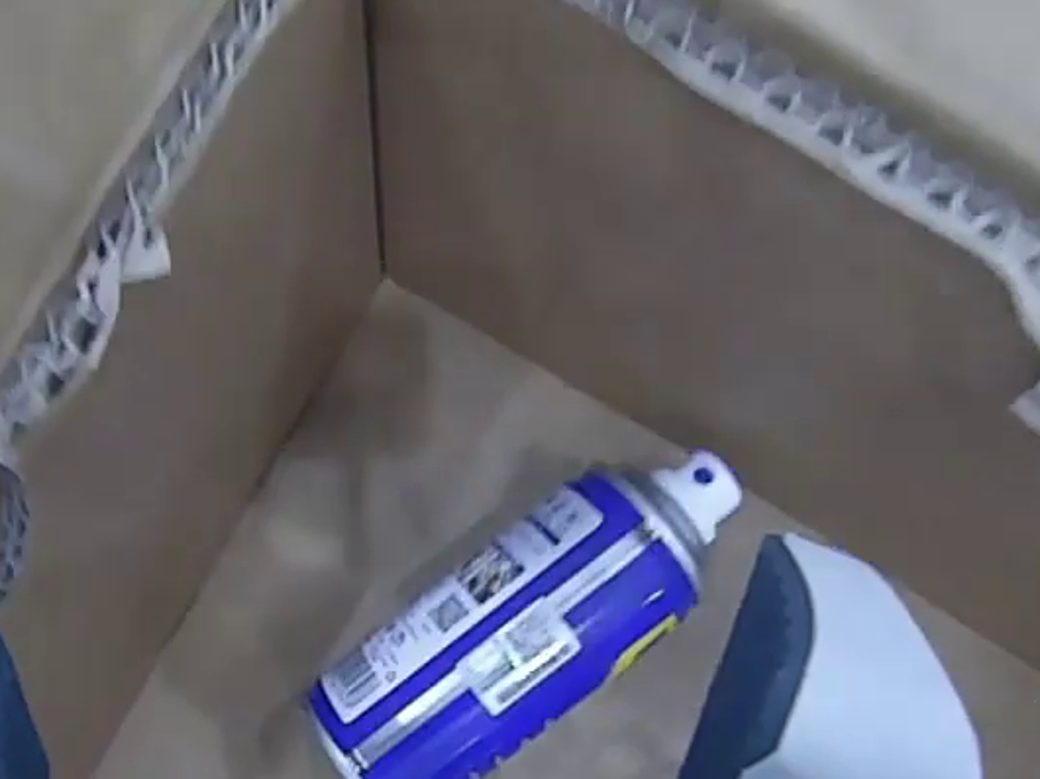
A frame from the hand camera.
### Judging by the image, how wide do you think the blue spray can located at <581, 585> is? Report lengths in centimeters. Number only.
4.3

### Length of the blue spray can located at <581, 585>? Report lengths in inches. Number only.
4.9

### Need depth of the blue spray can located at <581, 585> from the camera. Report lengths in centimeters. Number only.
22.3

